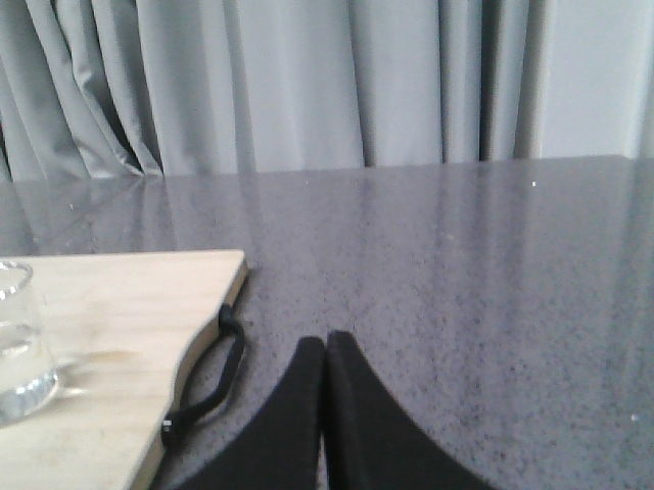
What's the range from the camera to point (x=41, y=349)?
About 24.0 cm.
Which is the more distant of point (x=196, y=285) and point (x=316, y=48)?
Looks like point (x=316, y=48).
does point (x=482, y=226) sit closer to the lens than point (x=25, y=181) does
Yes
